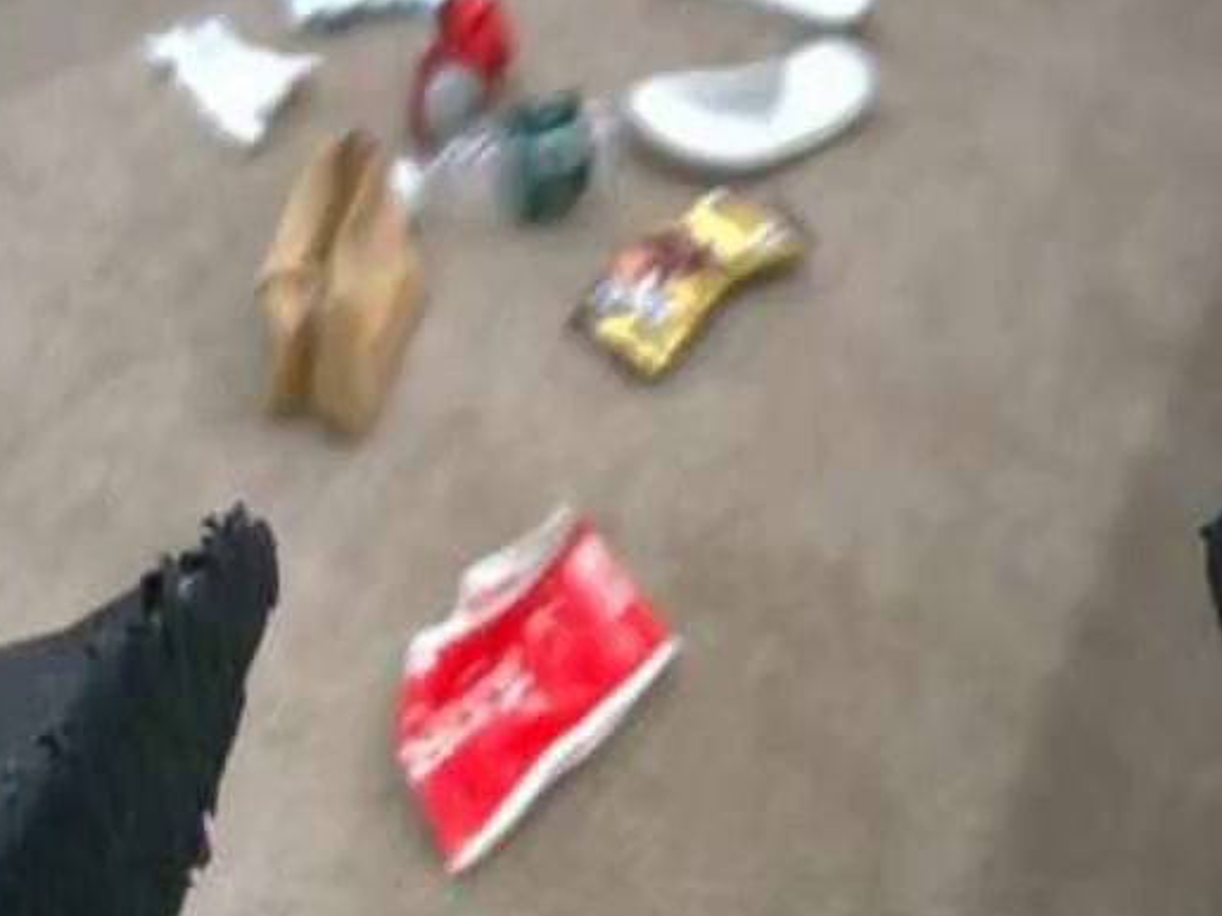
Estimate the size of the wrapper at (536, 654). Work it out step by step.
Real size ~ 15.8 cm
Edge pixels: (408, 783), (624, 567)
Apparent size = sqrt((624 - 408)**2 + (783 - 567)**2) = 305 px
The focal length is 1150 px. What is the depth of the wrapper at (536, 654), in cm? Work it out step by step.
Depth = focal length * real size / apparent size = 1150 * 15.8 / 305 = 59.6 cm
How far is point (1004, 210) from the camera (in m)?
1.006
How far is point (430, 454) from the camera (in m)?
0.705
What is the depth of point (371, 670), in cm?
61.0
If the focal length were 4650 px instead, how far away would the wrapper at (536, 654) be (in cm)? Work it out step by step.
Depth = focal length * real size / apparent size = 4650 * 15.8 / 305 = 240.9 cm
